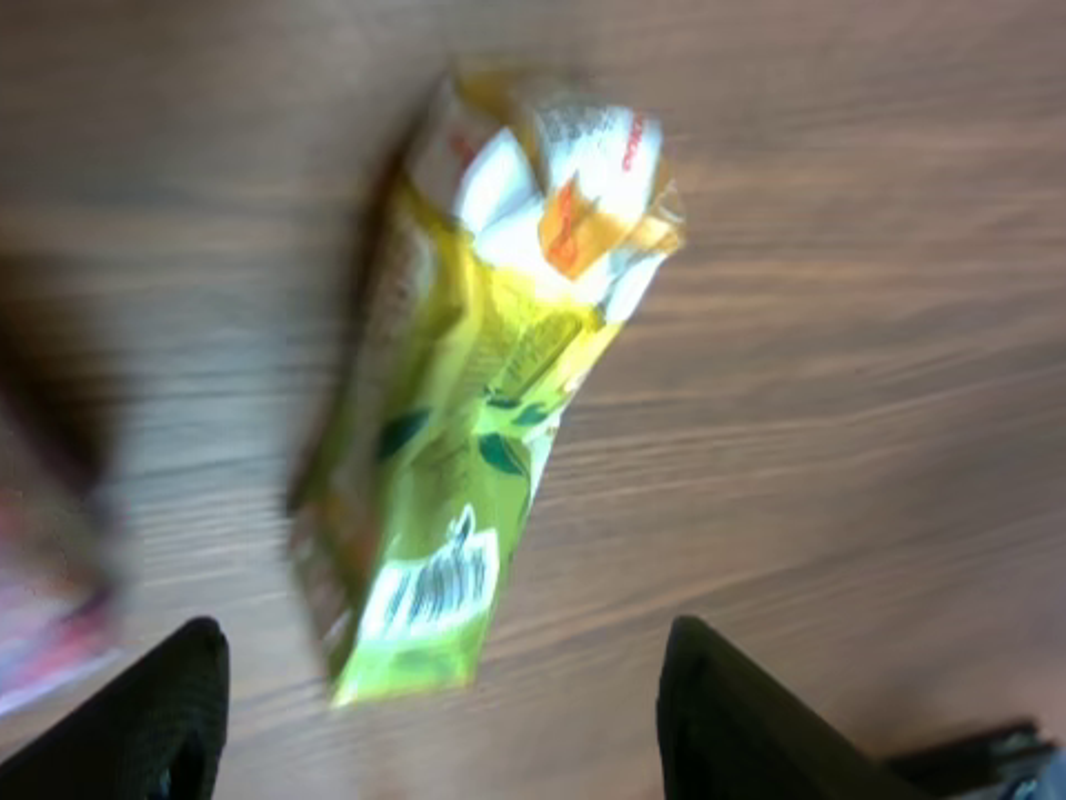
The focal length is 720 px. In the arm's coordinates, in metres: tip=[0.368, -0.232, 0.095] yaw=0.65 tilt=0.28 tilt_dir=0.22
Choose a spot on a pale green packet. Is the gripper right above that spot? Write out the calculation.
Pale green packet: at (534, 232)
Going straight down, the gripper lands at: (326, 329)
Gap right in the image ~ 0.032 m
Gap up in the image ~ 0.039 m
Image right, in the arm's axes = (cos(yaw), sin(yaw)) = (cos(0.65), sin(0.65)) = (0.796, 0.605)
Image up, in the arm's axes = (-sin(yaw), cos(yaw)) = (-0.605, 0.796)
Move = gap right * image right + gap up * image up = 0.032 * (0.796, 0.605) + 0.039 * (-0.605, 0.796) = (0.002, 0.050) m
Goal = tip + move = (0.368, -0.232) + (0.002, 0.050) = (0.370, -0.182) m
Length of the move = sqrt(0.002**2 + 0.050**2) = 0.050 m
Lined up (within 0.02 m)? 0.050 >= 0.02, so no
